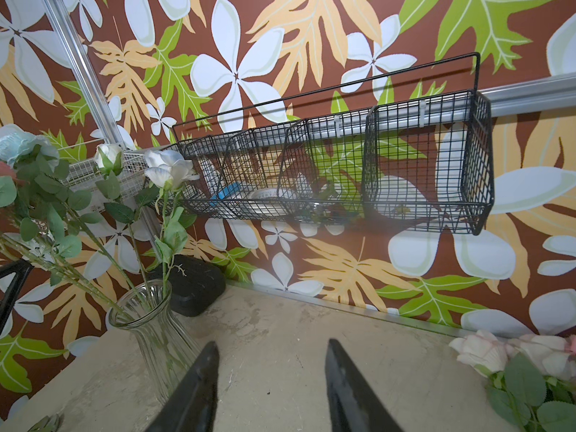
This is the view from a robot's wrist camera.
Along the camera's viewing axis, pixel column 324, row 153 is 46.2 centimeters out.
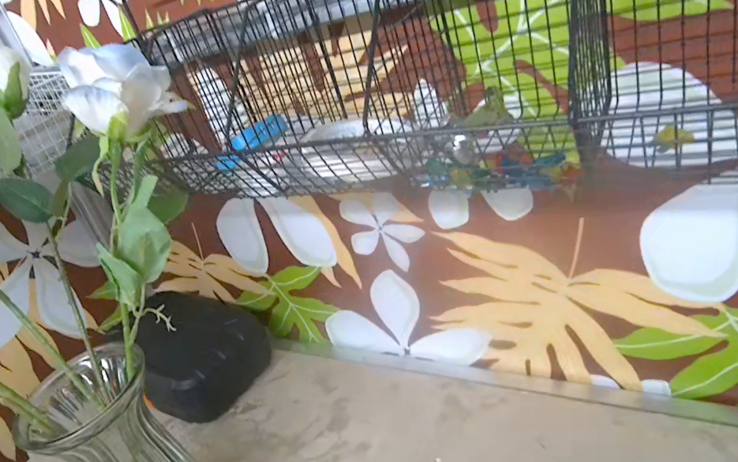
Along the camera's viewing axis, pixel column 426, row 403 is 57.1 centimeters out.
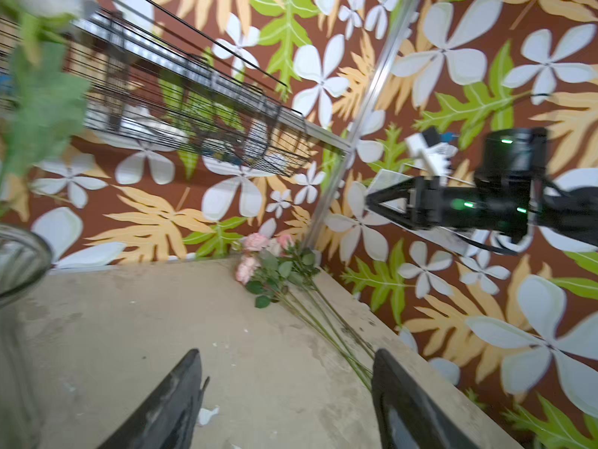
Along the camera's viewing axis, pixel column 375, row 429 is 42.7 centimeters out.
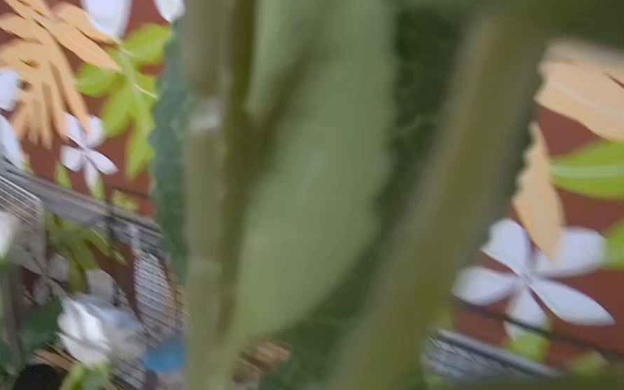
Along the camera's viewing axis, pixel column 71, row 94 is 56.7 centimeters out.
